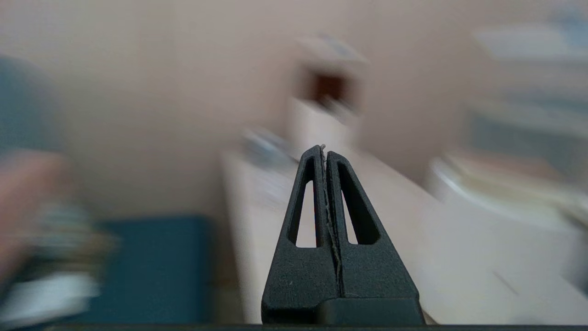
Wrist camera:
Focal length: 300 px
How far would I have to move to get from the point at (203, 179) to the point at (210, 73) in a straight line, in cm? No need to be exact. approximately 46 centimeters
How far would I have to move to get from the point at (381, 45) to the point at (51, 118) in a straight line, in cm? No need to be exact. approximately 129 centimeters
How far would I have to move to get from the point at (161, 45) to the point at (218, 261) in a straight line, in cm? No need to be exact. approximately 99 centimeters
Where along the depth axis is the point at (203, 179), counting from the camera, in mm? approximately 1330 millimeters
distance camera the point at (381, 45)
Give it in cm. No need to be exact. approximately 130 centimeters
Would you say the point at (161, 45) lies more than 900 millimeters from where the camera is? yes
